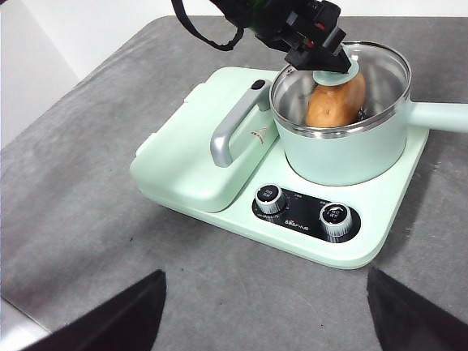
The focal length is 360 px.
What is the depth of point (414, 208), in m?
0.450
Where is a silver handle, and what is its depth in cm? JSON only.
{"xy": [256, 95], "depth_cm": 47.0}
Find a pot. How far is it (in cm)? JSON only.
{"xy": [350, 154], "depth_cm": 39.0}
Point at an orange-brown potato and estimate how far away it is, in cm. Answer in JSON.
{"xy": [334, 105], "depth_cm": 40.8}
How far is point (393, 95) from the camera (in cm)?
41.0
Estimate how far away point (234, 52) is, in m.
0.810
